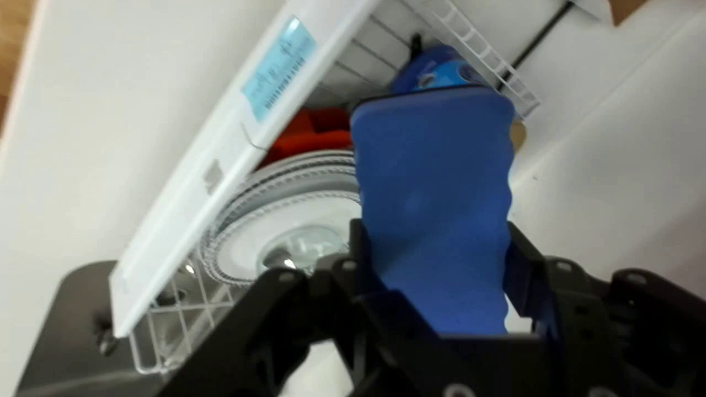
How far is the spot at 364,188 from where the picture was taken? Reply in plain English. The spot at 364,188 has a depth from the camera of 143mm.
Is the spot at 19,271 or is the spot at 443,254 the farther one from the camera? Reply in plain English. For the spot at 19,271 versus the spot at 443,254, the deeper object is the spot at 19,271.
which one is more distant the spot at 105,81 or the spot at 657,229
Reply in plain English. Comparing the spot at 105,81 with the spot at 657,229, the object at greater depth is the spot at 657,229.
